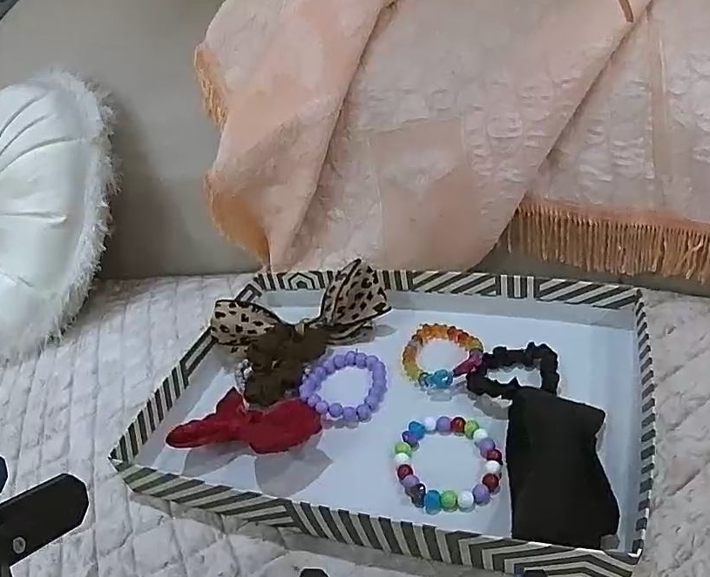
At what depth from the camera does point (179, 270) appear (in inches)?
27.68

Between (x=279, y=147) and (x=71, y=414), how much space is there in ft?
1.029

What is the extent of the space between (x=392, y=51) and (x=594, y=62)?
0.176 metres

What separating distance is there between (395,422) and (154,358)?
0.888ft

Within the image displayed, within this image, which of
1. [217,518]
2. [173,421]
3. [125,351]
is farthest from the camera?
[125,351]

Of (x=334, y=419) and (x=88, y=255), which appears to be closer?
(x=334, y=419)

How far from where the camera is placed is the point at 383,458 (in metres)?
0.317

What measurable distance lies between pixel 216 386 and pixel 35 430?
209 millimetres

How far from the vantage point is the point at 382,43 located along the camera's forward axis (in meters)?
0.462

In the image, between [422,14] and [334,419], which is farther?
[422,14]

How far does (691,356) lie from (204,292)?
0.499 m

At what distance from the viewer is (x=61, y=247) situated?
21.88 inches

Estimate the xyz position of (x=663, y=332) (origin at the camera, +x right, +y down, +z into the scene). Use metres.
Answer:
(0.237, 0.022, 0.370)

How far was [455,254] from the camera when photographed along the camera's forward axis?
0.469 meters

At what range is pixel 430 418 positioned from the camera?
0.328 m

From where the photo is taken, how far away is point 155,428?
0.368m

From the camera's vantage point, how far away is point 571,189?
404mm

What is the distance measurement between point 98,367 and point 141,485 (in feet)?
0.750

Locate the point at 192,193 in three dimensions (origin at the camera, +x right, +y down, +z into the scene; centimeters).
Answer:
(-19.8, -12.5, 63.9)

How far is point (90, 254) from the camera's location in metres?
0.564

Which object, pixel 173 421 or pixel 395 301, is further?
pixel 395 301

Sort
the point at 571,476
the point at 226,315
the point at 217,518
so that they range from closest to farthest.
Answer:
the point at 571,476
the point at 217,518
the point at 226,315

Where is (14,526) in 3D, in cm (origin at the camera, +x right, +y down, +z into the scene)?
(-10.6, 6.2, 12.8)
